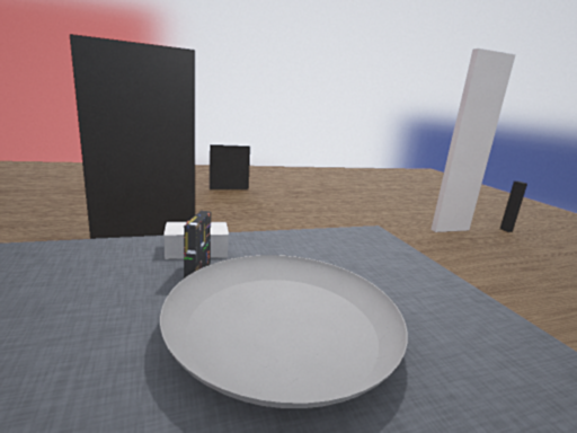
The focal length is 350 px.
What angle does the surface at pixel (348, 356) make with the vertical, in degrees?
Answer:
90
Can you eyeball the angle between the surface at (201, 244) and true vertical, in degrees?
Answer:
0
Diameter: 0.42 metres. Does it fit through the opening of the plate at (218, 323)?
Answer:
no
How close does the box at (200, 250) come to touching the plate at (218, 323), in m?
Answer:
0.02
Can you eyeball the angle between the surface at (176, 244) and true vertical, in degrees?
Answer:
0
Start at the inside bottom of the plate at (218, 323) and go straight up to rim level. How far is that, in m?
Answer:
0.03
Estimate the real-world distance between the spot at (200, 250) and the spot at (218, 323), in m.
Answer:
0.13
